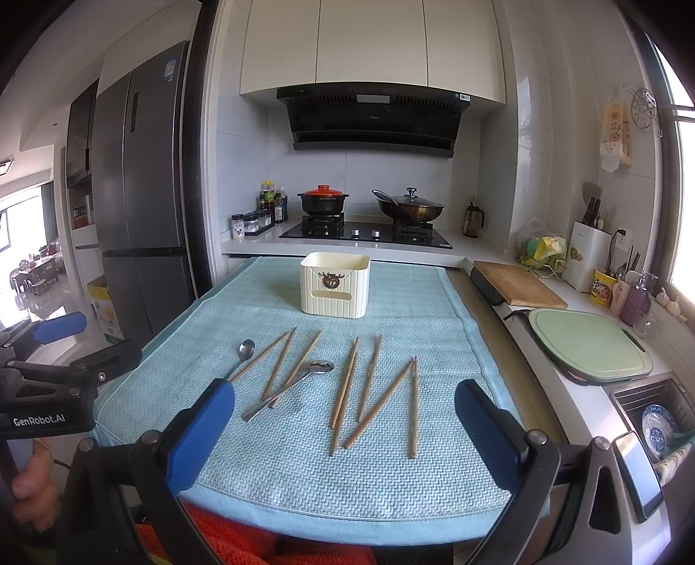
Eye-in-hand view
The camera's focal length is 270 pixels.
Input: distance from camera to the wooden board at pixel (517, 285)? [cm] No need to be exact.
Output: 67 cm
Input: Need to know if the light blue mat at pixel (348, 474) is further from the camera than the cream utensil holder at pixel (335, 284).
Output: no
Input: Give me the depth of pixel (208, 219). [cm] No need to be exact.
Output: 98 cm
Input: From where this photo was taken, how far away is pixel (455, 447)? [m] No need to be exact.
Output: 0.32 m
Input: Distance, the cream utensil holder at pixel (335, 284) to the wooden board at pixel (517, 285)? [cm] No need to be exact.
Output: 54 cm
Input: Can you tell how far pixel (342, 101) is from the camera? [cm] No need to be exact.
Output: 106 cm
